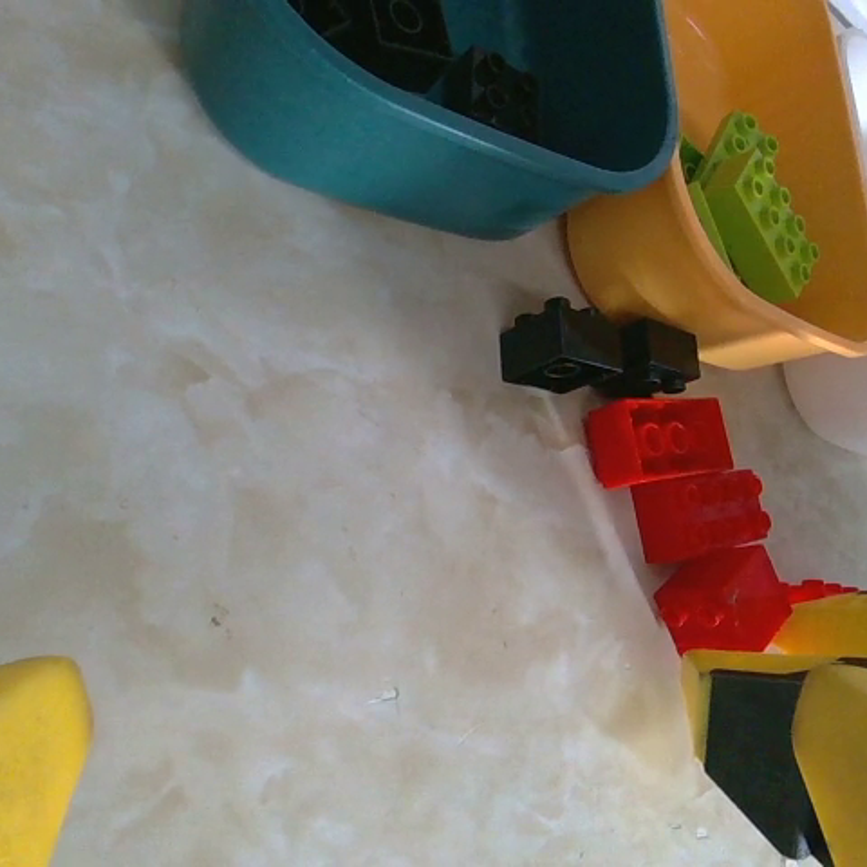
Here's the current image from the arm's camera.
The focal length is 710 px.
From fingertips to the orange-yellow tub located at [750, 55], what's the distance?
435 mm
Would the gripper still be short of the dark teal tub located at [313, 118] after advancing 71 mm in the direction it points? (Y/N)
Y
State whether the dark teal tub located at [313, 118] appears left or right of the gripper.
left
How far in the gripper's pointing direction does the lime green lego located at [770, 251] lie beyond the fingertips?
251 mm
